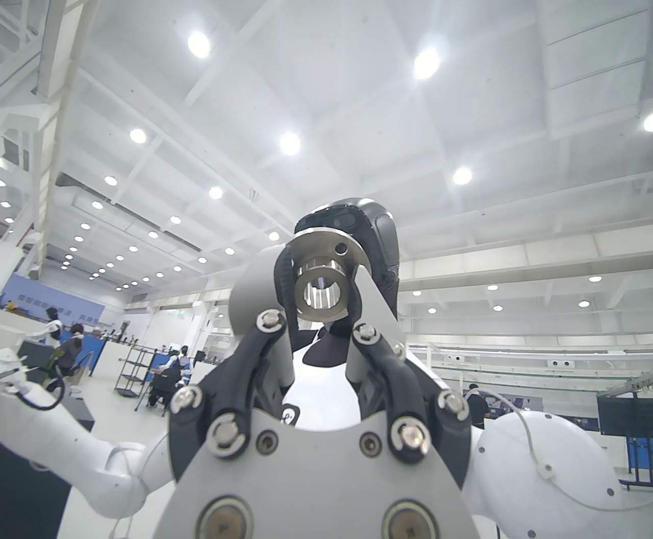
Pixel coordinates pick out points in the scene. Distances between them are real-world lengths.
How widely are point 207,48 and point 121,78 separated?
165.9cm

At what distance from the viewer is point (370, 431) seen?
63 mm

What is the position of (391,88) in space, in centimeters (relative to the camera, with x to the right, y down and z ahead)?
(99.1, -251.7, 321.7)

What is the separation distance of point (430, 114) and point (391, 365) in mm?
4319

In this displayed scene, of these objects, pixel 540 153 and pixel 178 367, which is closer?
pixel 540 153

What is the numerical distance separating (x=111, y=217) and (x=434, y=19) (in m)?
7.833

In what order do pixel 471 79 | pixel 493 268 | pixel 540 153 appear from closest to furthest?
1. pixel 471 79
2. pixel 540 153
3. pixel 493 268

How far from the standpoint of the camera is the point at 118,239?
6.542 metres

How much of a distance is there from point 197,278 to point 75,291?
3.049 m

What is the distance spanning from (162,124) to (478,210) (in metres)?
5.913

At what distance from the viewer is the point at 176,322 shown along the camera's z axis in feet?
21.909

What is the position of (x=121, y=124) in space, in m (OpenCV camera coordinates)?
(-3.598, -2.696, 4.182)

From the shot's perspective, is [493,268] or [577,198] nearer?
[577,198]

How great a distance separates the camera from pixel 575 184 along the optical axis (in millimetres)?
3628

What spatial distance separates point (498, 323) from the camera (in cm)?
636.7

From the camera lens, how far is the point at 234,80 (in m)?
3.476

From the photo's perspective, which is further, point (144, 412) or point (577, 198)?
point (144, 412)

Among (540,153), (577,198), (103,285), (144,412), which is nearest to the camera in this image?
(540,153)

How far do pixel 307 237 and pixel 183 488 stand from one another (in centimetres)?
10.9

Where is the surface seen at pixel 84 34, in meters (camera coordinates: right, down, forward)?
(-3.485, -3.553, 3.097)

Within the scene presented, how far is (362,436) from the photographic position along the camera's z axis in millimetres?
61

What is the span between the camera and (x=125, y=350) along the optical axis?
5.600 m

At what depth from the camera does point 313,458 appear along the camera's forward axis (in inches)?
2.22
